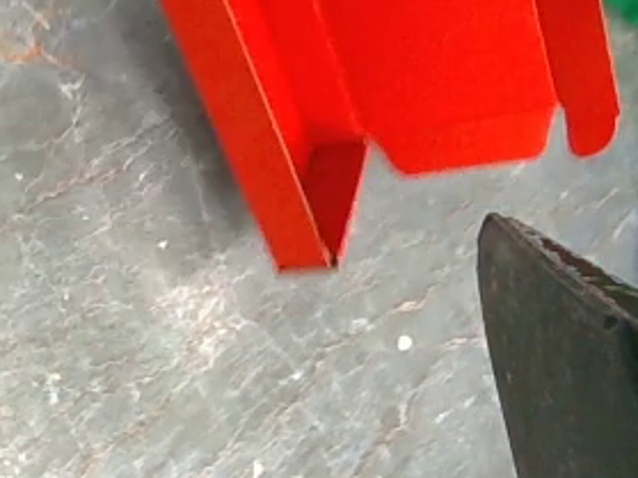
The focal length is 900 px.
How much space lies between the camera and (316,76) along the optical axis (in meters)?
0.365

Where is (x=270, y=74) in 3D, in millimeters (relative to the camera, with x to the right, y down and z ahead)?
(-19, -65, 351)

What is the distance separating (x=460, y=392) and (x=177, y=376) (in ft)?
0.531

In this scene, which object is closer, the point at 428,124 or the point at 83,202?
the point at 83,202

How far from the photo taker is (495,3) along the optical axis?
33.5 cm

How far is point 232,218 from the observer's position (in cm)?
36.6

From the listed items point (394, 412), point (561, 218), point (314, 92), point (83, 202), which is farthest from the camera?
point (561, 218)

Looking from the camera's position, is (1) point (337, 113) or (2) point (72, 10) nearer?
(2) point (72, 10)

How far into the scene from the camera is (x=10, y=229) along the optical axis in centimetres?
30.1

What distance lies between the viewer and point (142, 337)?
334 millimetres

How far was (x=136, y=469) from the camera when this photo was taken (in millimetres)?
328

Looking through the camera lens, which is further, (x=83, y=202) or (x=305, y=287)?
(x=305, y=287)

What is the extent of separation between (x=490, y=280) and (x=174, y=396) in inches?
8.45

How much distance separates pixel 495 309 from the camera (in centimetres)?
14.6

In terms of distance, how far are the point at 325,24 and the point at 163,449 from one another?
0.174 m

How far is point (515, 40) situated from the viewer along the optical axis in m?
0.344

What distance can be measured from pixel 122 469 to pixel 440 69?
193mm

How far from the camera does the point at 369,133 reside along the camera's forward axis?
0.388 meters

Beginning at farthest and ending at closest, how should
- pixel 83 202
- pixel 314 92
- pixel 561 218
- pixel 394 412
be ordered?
pixel 561 218, pixel 394 412, pixel 314 92, pixel 83 202

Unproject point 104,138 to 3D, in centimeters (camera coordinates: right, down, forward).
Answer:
(-8.0, -3.8, 32.8)

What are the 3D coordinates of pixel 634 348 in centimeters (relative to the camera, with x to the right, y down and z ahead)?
(3.3, 1.1, 9.9)

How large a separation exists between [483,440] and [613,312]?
0.362m

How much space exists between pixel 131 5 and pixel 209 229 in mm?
94
